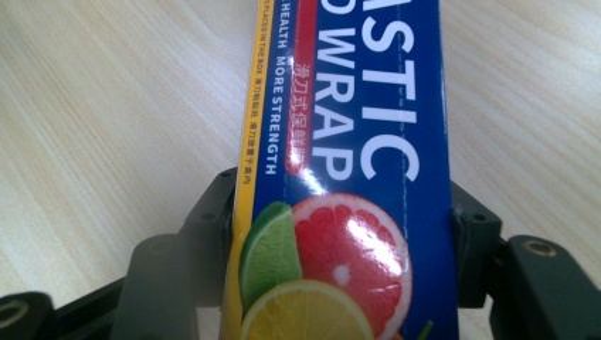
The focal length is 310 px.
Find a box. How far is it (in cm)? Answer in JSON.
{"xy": [340, 267], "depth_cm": 6.3}
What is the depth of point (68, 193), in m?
0.126
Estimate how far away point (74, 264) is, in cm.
11.9
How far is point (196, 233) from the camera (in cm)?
6.7
